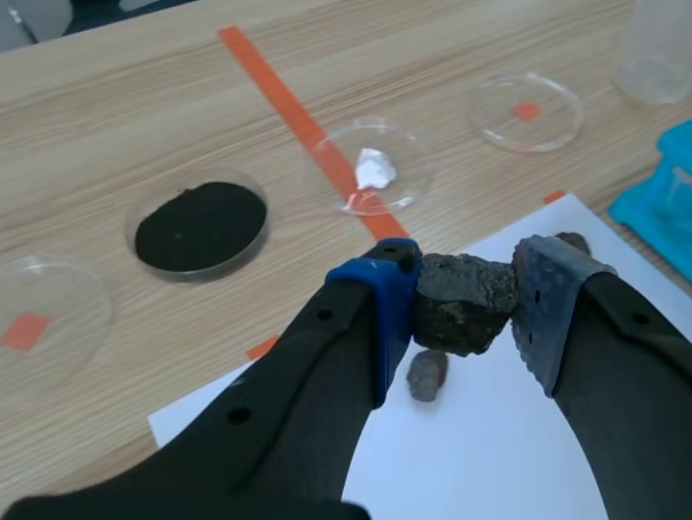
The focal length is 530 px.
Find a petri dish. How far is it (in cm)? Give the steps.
Location: (524, 113)
Opposite edges: (470, 112), (582, 112)
Span in pixels = 582 − 470 = 112 px
Real span ≈ 9.0 cm
Depth = focal length × real span ÷ span in pixels = 530 × 9.0 ÷ 112 = 42.6 cm
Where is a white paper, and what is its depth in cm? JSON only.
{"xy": [475, 484], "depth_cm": 25.3}
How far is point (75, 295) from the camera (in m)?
0.309
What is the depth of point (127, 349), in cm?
29.0
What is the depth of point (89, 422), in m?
0.265
